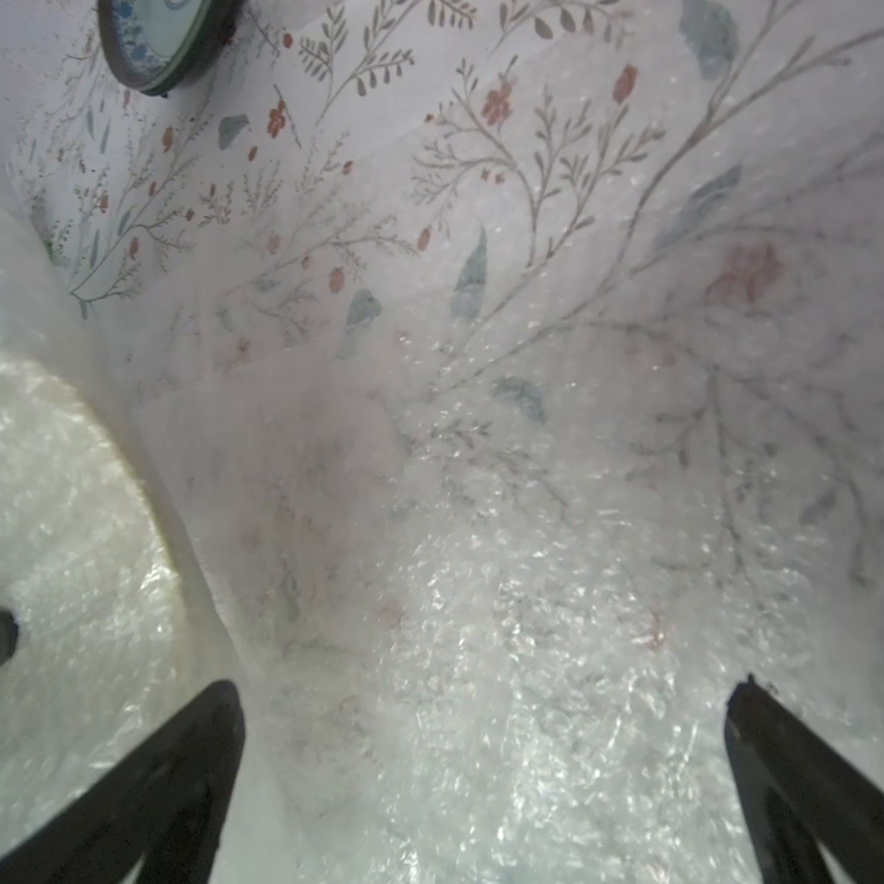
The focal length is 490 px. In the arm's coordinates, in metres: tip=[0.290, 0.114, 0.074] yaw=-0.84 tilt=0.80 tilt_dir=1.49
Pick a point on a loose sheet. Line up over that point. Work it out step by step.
Loose sheet: pixel (550, 611)
Going straight down, the gripper lands at: (611, 634)
Error right in the picture ≈ -0.020 m
Error up in the picture ≈ 0.003 m
Picture right, in the arm's axes = (cos(yaw), sin(yaw)) = (cos(-0.84), sin(-0.84)) = (0.667, -0.745)
Picture up, in the arm's axes = (-sin(yaw), cos(yaw)) = (0.745, 0.667)
Move = error right · picture right + error up · picture up = -0.020 · (0.667, -0.745) + 0.003 · (0.745, 0.667) = (-0.011, 0.017) m
Goal = tip + move = (0.290, 0.114) + (-0.011, 0.017) = (0.279, 0.131) m
Distance to move = √((-0.011)² + 0.017²) = 0.02025 m
Lined up to begin with (within 0.02 m)? 0.02025 ≥ 0.02, so no
